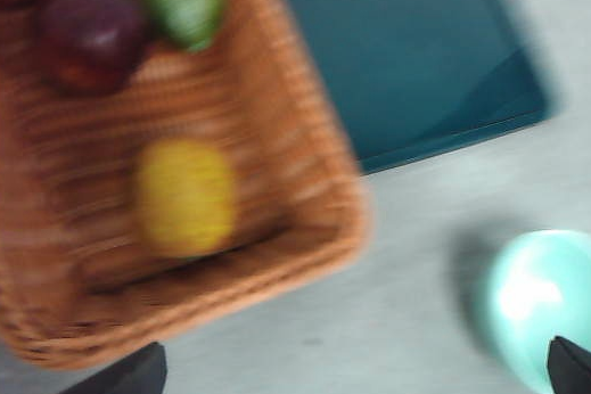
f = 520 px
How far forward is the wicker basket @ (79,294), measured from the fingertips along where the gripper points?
Close to 0.149 m.
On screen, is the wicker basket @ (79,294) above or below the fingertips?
The wicker basket @ (79,294) appears above the fingertips in the photo.
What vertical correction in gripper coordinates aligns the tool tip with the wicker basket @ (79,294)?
Go 0.062 m down.
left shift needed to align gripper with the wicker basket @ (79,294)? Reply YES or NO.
YES
